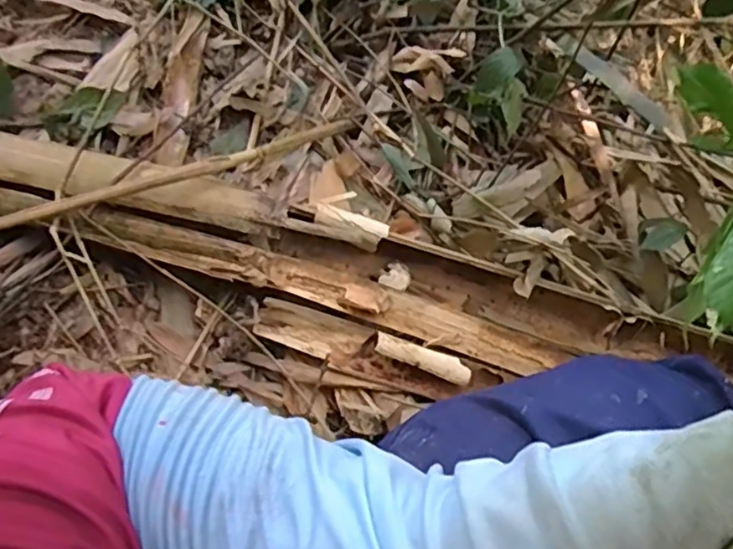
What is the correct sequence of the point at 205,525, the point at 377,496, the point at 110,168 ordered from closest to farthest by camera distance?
1. the point at 377,496
2. the point at 205,525
3. the point at 110,168

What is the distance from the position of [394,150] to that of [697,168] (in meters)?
0.516

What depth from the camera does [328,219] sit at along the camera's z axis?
0.680 meters

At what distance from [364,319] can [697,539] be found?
1.748 ft

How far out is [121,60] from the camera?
78.4cm

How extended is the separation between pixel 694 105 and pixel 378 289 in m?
0.356

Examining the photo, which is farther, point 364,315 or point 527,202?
point 527,202

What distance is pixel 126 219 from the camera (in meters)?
0.659

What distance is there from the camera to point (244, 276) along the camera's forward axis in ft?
2.197

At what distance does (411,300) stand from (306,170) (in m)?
0.220

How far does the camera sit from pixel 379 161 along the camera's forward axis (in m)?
0.806

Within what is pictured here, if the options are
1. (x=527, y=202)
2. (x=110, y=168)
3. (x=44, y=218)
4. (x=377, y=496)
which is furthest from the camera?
(x=527, y=202)

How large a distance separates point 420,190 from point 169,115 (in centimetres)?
32.3

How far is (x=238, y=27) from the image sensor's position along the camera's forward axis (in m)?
0.882

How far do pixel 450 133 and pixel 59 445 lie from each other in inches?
25.32

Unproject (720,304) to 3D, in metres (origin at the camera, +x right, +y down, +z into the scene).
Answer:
(0.286, 0.024, 0.511)

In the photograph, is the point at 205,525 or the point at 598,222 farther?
the point at 598,222

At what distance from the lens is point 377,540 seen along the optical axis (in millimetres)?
212

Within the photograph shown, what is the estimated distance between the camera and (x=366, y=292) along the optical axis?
690mm

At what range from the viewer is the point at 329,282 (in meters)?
0.689

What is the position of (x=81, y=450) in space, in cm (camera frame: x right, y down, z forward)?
(-12.2, 7.6, 27.2)

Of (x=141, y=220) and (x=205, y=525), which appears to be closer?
(x=205, y=525)

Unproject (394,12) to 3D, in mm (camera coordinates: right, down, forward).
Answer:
(38, -358, 862)
